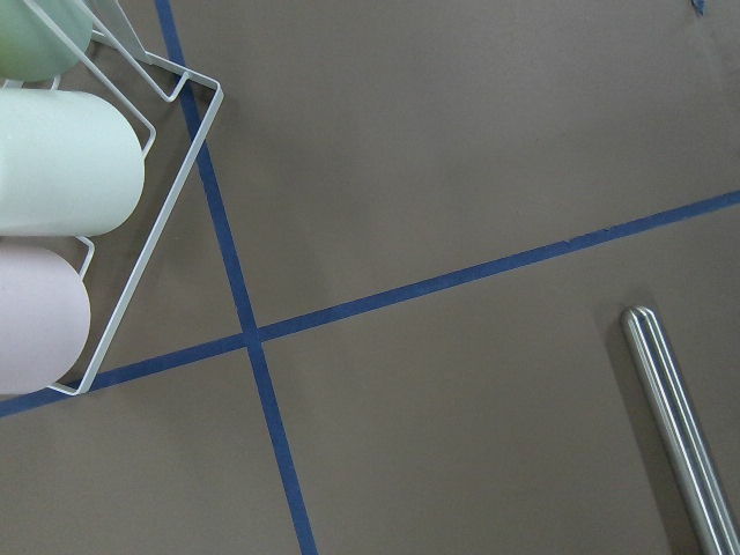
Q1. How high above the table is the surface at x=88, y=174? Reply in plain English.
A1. Its height is 12.1 cm.

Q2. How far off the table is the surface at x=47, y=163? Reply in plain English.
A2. It's 14.1 cm up.

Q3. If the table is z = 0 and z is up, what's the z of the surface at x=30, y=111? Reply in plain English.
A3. It's 14.3 cm up.

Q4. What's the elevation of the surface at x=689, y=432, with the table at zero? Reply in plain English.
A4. It's 1.5 cm up.

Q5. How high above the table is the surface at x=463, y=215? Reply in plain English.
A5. It's 0.0 cm up.

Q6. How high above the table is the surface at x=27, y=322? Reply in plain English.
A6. It's 12.4 cm up.

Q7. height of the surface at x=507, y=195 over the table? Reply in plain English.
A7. Its height is 0.0 cm.

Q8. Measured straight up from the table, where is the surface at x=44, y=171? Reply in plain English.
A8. Its height is 14.1 cm.

